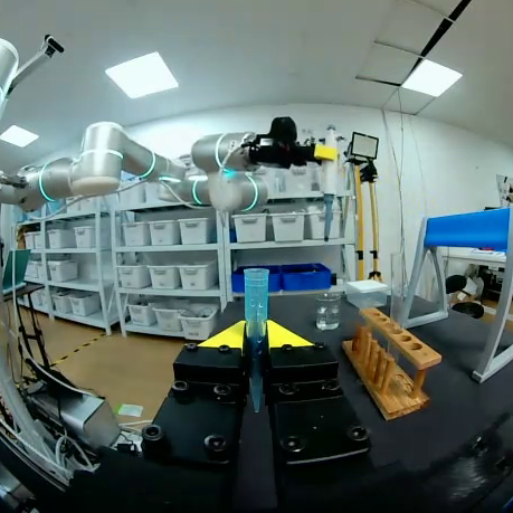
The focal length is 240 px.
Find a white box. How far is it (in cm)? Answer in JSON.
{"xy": [248, 225], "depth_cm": 197.6}
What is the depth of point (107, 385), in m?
1.187
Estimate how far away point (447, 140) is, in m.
2.421
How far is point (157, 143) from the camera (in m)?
2.643
